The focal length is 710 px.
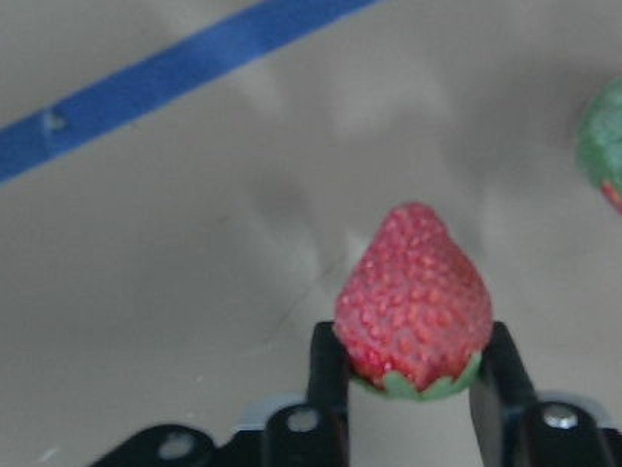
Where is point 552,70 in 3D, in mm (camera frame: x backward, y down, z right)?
(-153, -36, 53)

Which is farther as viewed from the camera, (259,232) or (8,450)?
(8,450)

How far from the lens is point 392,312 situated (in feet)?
0.42

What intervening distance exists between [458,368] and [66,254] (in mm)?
86

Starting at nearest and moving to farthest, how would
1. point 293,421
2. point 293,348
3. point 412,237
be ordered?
1. point 293,421
2. point 412,237
3. point 293,348

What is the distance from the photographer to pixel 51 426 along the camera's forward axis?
18.0 centimetres

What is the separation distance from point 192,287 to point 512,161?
0.08m

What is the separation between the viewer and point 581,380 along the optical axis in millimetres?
206

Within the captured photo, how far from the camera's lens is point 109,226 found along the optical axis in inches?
6.09

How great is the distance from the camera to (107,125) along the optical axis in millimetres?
143

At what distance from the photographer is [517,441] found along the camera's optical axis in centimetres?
11.6

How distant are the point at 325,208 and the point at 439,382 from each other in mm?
51

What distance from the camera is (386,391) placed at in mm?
132

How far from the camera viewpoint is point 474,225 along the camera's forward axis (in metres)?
0.17

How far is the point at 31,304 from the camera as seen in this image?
16.1 centimetres

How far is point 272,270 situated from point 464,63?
2.52 inches

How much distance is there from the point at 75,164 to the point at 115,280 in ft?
0.10

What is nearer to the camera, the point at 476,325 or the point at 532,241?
the point at 476,325

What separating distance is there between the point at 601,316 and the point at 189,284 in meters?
0.11

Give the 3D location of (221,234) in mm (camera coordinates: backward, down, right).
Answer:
(-160, 0, -20)

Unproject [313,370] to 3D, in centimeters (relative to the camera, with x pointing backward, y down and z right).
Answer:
(-13.4, 2.5, 0.1)

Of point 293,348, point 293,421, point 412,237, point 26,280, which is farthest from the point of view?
point 293,348
